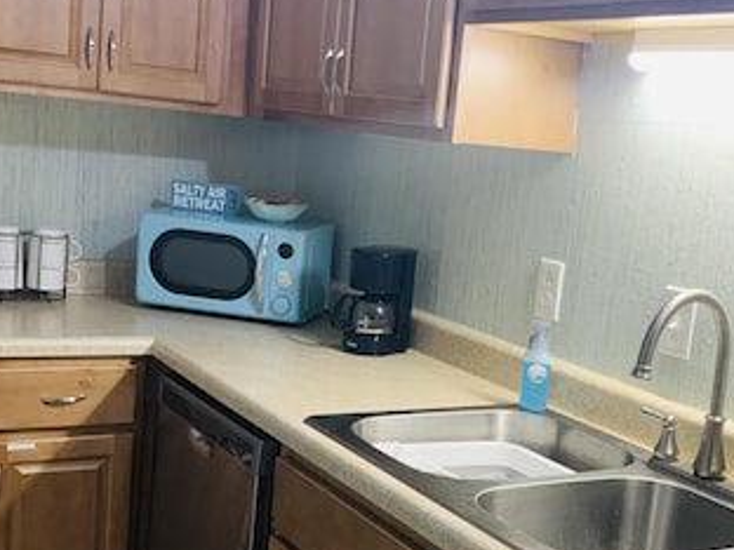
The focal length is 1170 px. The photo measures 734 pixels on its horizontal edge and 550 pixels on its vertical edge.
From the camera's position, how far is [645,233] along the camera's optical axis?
2148mm

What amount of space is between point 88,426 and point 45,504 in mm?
196

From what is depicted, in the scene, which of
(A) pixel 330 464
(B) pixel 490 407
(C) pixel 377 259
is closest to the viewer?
(A) pixel 330 464

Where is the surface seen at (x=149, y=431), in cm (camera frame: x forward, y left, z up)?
(265, 49, -35)

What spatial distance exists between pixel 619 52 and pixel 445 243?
27.0 inches

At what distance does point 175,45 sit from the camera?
289 cm

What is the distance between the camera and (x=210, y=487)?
2299 mm

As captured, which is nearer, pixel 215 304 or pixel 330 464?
pixel 330 464

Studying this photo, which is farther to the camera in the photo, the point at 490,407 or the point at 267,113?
the point at 267,113

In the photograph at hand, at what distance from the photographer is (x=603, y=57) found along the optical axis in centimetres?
225

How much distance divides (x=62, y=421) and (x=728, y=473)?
142 cm

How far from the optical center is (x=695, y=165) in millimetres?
2037

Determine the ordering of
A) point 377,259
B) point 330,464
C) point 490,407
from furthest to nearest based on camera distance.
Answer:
point 377,259 > point 490,407 > point 330,464

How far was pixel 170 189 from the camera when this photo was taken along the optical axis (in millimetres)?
3223

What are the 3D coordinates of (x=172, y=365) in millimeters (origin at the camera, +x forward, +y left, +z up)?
(2517, 413, -195)

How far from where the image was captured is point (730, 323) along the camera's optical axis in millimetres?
1935

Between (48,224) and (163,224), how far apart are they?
1.22ft

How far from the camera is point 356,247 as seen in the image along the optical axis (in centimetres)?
290

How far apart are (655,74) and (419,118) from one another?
1.46ft

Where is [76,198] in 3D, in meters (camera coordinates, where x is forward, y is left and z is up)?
(3.16, 0.77, 0.20)

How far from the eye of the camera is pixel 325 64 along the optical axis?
262 cm

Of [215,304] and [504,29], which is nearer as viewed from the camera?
[504,29]

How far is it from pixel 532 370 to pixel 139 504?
1.01 meters
